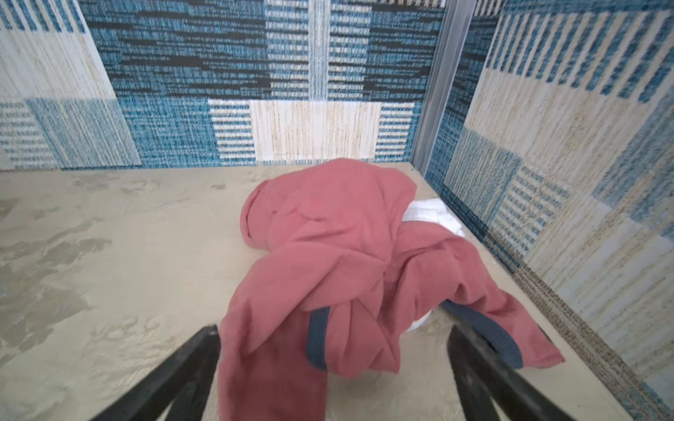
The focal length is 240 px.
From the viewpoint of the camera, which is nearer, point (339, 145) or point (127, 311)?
point (127, 311)

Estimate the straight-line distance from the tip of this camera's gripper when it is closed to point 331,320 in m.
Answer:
0.082

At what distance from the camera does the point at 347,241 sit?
0.590ft

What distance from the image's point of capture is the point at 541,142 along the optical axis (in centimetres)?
29.2

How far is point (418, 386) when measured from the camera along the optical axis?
189 millimetres

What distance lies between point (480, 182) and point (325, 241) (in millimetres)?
327

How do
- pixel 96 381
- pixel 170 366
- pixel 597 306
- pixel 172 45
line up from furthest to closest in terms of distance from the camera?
1. pixel 172 45
2. pixel 597 306
3. pixel 96 381
4. pixel 170 366

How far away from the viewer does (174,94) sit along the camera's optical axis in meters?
0.407

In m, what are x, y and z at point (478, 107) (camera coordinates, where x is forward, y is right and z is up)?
(0.383, 0.236, 0.151)

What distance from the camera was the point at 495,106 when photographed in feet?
1.160

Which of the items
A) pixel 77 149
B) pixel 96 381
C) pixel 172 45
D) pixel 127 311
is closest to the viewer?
pixel 96 381

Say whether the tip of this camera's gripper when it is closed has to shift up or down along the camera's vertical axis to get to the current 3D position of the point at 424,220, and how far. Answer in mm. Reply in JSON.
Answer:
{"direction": "up", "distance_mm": 39}

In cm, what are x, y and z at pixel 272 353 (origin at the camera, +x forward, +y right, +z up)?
(18.2, -4.6, -10.5)

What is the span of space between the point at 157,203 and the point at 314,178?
0.264 metres

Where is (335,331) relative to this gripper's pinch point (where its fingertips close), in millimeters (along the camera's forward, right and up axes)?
(75, 3, -32)

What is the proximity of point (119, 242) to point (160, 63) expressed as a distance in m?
0.274

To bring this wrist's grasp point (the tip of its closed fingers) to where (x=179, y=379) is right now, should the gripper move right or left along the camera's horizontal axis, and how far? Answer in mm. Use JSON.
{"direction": "left", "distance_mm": 45}

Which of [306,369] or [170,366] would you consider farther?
[306,369]

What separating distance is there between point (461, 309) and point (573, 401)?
0.099 m

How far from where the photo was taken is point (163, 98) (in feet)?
1.334

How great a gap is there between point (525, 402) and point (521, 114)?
14.30 inches

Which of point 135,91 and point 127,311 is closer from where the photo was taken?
point 127,311

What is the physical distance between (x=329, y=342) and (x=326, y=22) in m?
0.435

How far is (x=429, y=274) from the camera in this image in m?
0.195

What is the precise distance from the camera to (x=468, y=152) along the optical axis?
0.410 meters

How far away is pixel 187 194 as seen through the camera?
0.374 m

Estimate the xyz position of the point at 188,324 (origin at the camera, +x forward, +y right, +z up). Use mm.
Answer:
(217, -132, -100)
